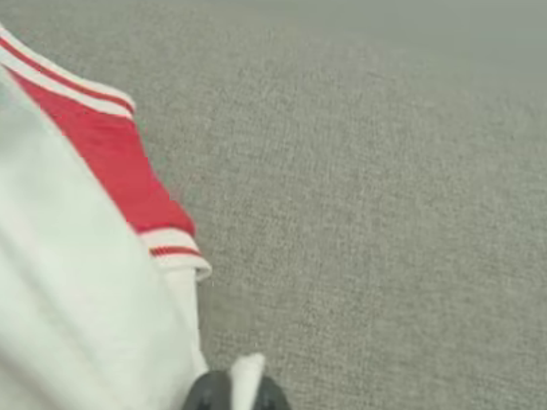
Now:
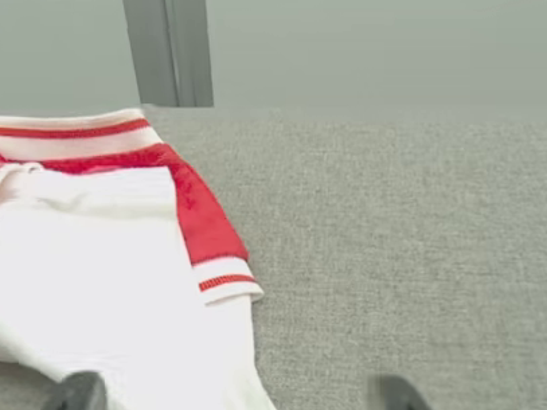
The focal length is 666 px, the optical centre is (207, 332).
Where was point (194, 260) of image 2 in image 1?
moved
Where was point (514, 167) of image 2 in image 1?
[328, 79]
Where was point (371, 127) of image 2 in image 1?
[218, 20]
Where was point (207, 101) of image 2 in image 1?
out of view
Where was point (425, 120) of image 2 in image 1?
[272, 26]
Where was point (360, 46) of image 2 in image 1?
out of view
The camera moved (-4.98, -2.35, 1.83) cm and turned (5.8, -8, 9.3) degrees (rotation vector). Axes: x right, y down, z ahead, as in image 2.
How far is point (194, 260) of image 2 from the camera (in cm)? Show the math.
In image 1: it moved, so can't triangulate
Estimated depth: about 21.1 cm
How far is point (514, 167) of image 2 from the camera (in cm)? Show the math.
In image 1: (328, 79)
Lens distortion: small
With the camera's turn undone = (328, 79) rotated by (-5.8, 8, -9.3) degrees = (383, 123)
Parallax in x = 383 - 514 = -131 px
Pixels from centre = 383 - 207 = 176 px
Depth = (focal length * move right - pixels from centre * move ahead) / parallax = (666 * (-4.98) - 176 * 1.83) / (-131) = (-3316.68 - 322.08) / (-131) = -3638.76 / (-131) = 27.8 cm
